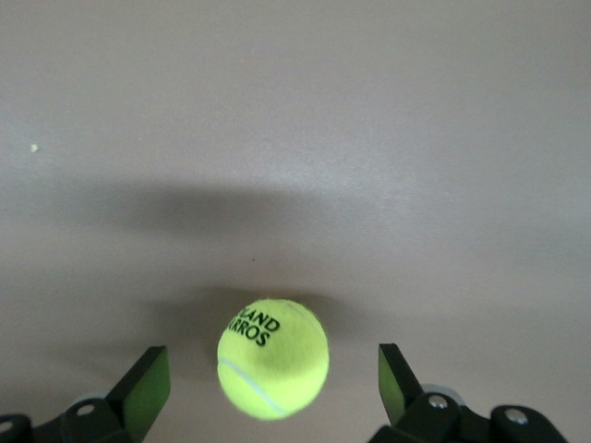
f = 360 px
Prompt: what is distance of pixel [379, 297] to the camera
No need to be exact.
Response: 10 in

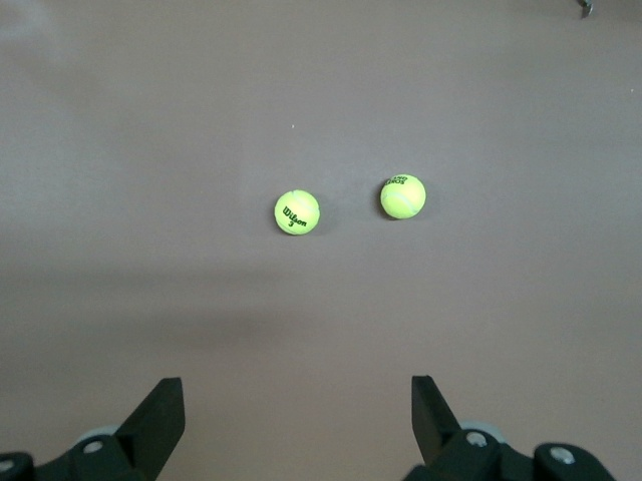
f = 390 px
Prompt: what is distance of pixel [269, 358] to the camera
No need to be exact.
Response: 25 in

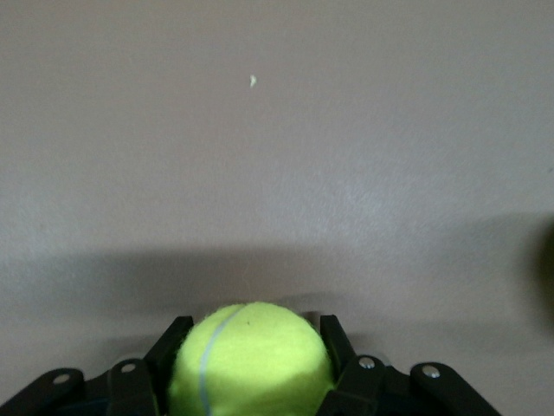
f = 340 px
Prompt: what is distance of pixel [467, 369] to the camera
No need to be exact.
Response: 6 in

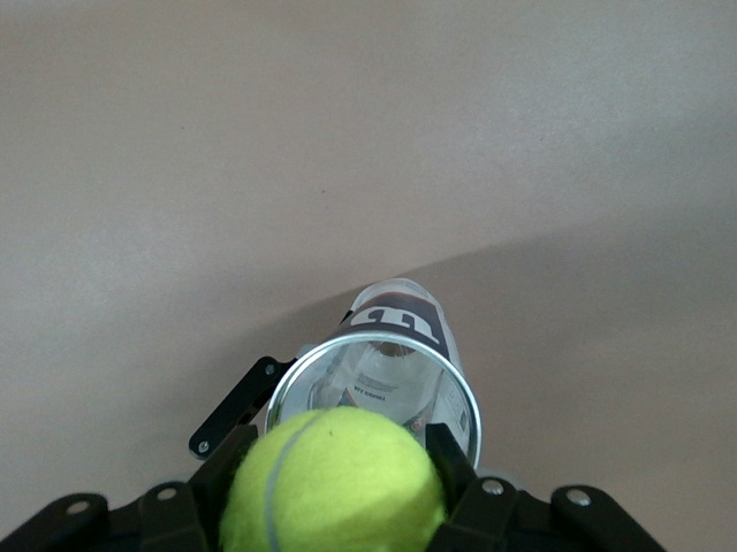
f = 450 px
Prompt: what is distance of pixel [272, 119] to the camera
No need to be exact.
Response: 13 in

